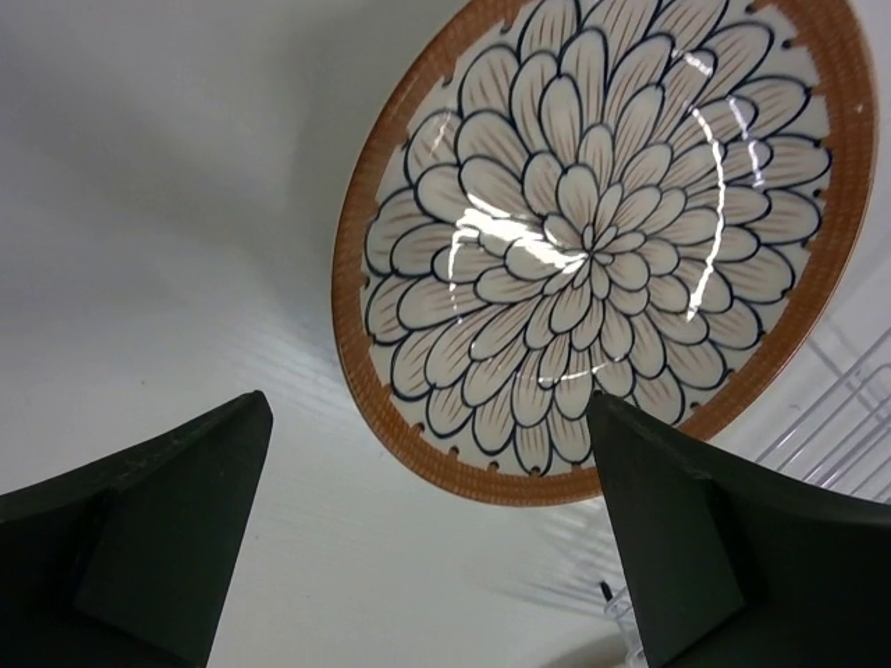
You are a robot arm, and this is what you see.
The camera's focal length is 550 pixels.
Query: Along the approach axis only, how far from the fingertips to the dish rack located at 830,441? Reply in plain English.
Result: Measured along the approach axis, the fingertips are short of the dish rack located at 830,441 by 9.1cm.
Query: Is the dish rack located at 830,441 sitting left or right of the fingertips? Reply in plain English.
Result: Aligning the TCP with the dish rack located at 830,441 requires a shift to the right.
